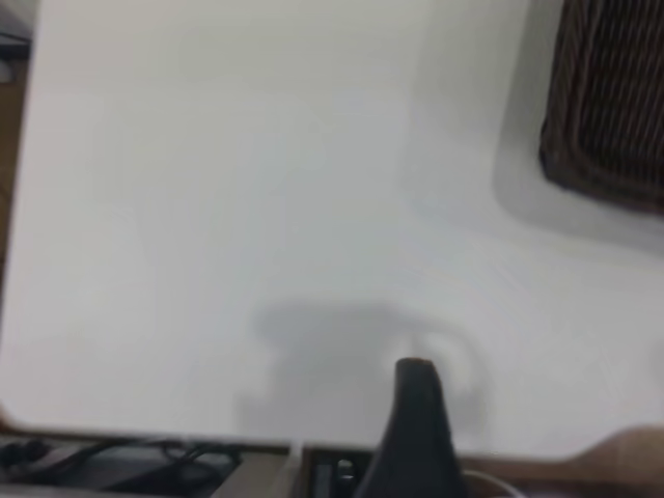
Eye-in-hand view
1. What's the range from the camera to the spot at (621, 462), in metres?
approximately 0.429 m
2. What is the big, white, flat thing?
A tabletop
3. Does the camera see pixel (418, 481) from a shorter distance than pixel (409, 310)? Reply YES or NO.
YES
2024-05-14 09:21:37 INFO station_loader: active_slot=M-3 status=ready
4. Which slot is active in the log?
M-3
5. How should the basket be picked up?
Grip it gently by its rim and lift it straight up so nothing inside spills.
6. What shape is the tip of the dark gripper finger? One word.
Rounded
